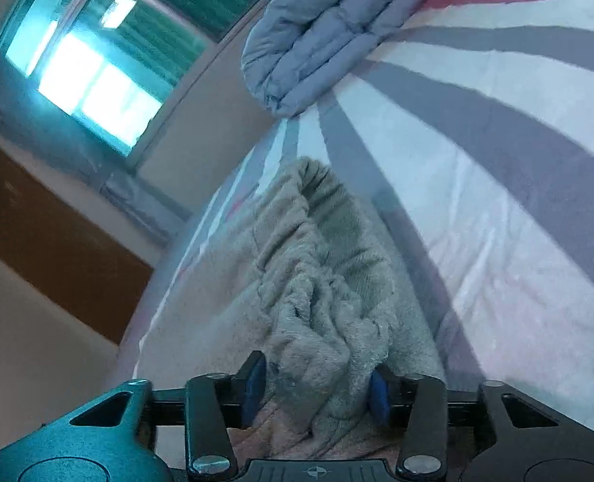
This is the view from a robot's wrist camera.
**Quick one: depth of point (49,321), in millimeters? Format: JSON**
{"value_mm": 2198}

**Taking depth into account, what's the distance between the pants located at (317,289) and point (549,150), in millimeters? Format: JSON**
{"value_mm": 136}

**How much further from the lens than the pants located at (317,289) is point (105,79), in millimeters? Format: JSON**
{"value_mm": 1563}

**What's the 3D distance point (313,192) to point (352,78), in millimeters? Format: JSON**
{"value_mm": 526}

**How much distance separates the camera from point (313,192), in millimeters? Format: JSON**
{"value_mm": 202}

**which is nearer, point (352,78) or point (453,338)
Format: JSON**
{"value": "point (453,338)"}

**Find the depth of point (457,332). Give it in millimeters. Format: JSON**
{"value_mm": 131}

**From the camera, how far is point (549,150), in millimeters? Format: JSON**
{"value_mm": 142}

